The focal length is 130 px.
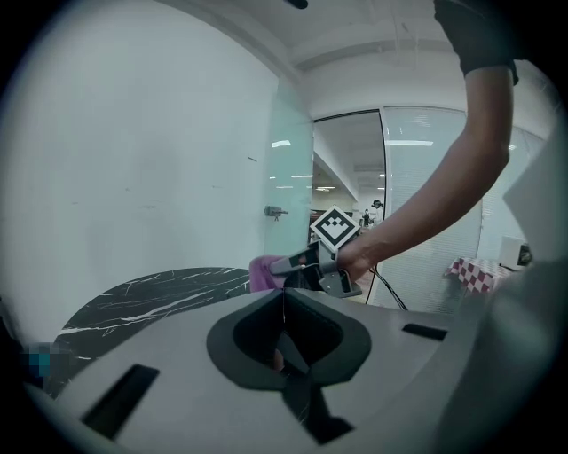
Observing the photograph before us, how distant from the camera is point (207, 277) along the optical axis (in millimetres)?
505

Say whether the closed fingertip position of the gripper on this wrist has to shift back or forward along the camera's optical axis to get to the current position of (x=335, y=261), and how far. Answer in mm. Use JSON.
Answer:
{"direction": "forward", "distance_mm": 103}

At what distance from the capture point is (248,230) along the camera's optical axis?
39.99 inches

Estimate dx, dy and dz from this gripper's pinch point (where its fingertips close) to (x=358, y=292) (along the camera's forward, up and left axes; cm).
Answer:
(9.2, -6.4, -12.6)

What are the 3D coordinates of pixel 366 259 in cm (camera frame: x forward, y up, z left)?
(20.6, -5.9, -14.6)

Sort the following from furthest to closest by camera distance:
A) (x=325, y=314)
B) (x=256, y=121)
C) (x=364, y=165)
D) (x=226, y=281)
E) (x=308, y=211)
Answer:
(x=364, y=165) → (x=308, y=211) → (x=256, y=121) → (x=226, y=281) → (x=325, y=314)

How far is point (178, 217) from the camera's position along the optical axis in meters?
0.631

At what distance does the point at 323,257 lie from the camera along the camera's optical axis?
0.222 meters

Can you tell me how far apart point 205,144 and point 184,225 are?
495 millimetres

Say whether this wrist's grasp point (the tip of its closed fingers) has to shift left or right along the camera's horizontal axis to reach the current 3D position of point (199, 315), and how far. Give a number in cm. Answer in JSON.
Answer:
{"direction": "left", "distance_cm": 5.5}

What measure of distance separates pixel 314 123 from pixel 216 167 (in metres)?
1.572

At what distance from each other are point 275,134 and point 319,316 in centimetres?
133.3

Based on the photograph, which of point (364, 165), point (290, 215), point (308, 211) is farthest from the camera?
point (364, 165)

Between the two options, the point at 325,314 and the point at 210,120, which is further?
the point at 210,120

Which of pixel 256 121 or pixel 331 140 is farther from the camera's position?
pixel 331 140

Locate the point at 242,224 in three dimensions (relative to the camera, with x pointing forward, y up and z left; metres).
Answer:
(0.966, 0.005, 0.293)

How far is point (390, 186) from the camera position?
1085mm

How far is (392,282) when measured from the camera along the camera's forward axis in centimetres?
112.2

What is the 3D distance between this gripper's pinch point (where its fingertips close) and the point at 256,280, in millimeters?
206

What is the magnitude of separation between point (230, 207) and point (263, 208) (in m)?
0.298

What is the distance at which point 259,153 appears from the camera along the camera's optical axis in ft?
3.231

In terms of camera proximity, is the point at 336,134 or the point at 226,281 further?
the point at 336,134

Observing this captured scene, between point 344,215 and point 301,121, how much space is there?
5.280 feet

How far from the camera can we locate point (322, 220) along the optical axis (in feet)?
0.794

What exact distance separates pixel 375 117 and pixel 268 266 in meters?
2.185

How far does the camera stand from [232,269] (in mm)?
624

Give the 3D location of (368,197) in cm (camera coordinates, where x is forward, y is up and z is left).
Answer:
(337.2, 80.0, -243.8)
